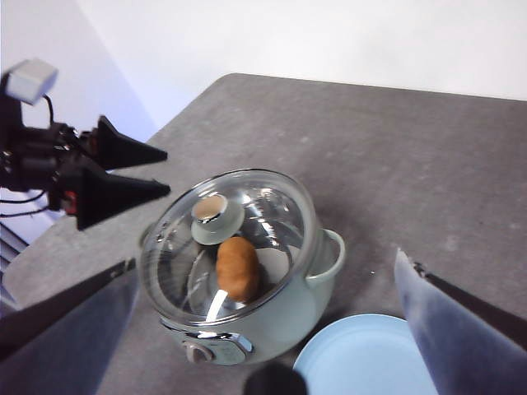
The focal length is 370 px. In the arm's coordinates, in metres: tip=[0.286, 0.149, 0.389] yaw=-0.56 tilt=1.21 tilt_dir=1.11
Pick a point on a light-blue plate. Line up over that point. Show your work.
Light-blue plate: at (362, 362)
Going straight down, the gripper lands: below the image
Gap right in the image ≈ 0.025 m
Gap up in the image ≈ 0.117 m
Image right, in the arm's axes = (cos(yaw), sin(yaw)) = (cos(-0.56), sin(-0.56)) = (0.847, -0.531)
Image up, in the arm's axes = (-sin(yaw), cos(yaw)) = (0.531, 0.847)
Move = gap right × image right + gap up × image up = 0.025 × (0.847, -0.531) + 0.117 × (0.531, 0.847) = (0.083, 0.086) m
Target = tip + move = (0.286, 0.149) + (0.083, 0.086) = (0.369, 0.235) m
Distance to move = √(0.083² + 0.086²) = 0.120 m
Lined up before moving (within 0.02 m)? 0.120 ≥ 0.02, so no
